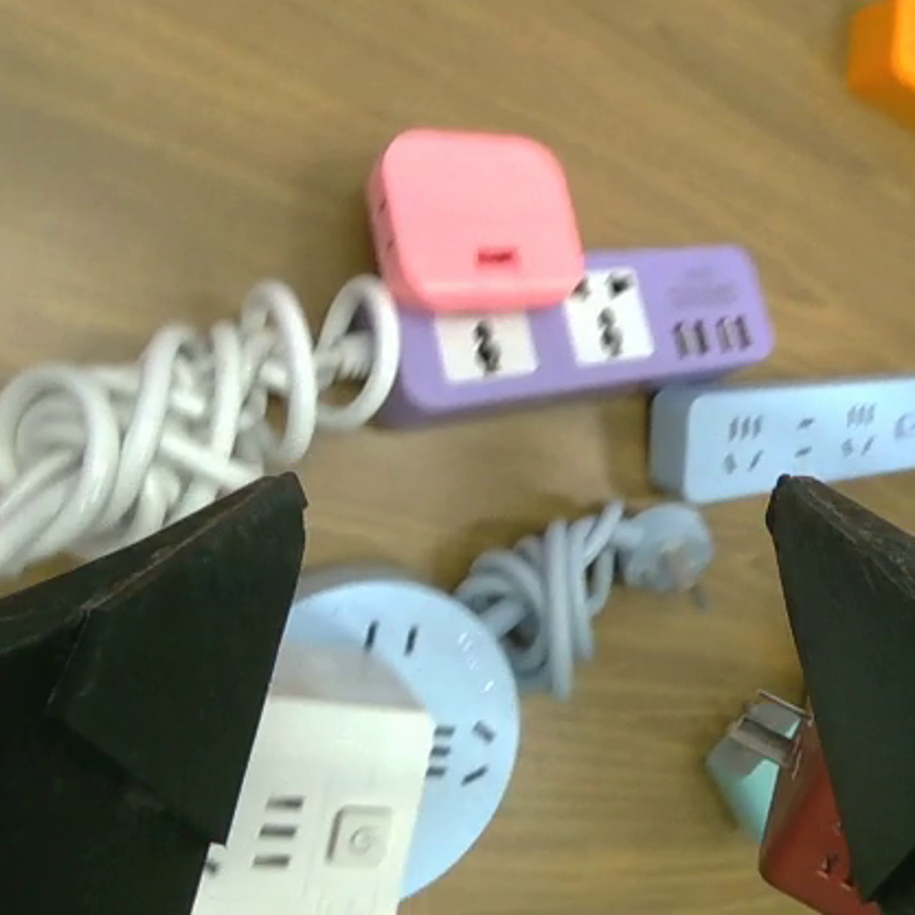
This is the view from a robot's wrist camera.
### Suppose wrapping paper unrolled sideways across the frame reached the plug at pixel [670, 547] first and the round pale blue socket at pixel [472, 698] second. Which edge, right or left, did it start at?
Right

### To set a block down between the plug at pixel [670, 547] and the round pale blue socket at pixel [472, 698] in the image, which side of the plug at pixel [670, 547] should it go on, right or left?
Left

### Cutting the print down the middle and keeping only the left piece, would you still have most of the light blue strip at pixel [806, 439]?
No

